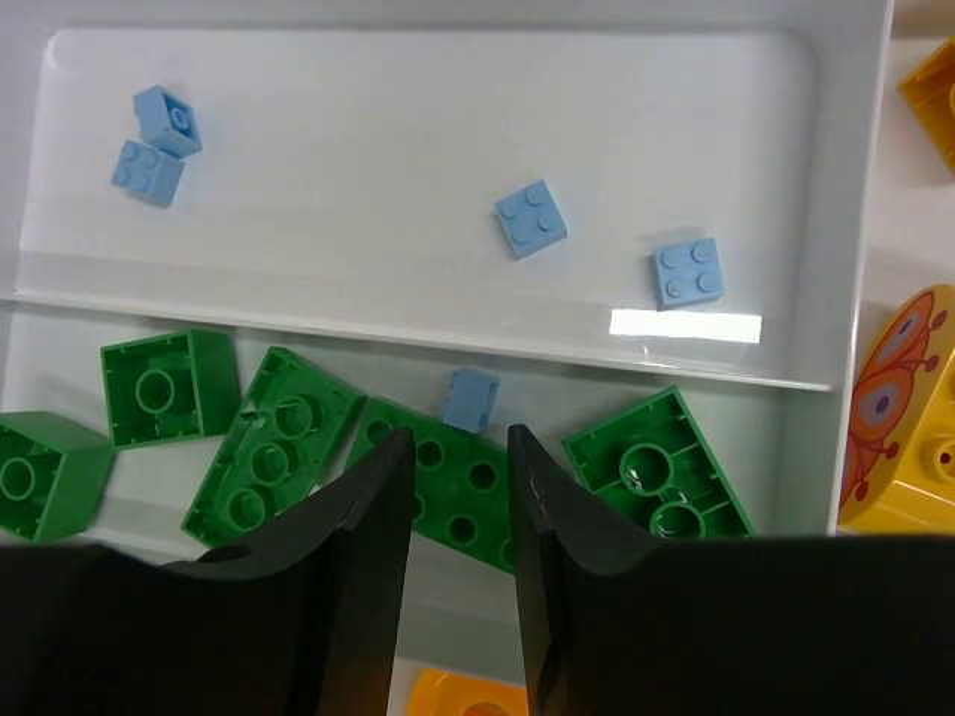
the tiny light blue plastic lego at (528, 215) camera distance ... 167 mm
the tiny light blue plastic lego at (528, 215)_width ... 16 mm
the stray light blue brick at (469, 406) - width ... 12 mm
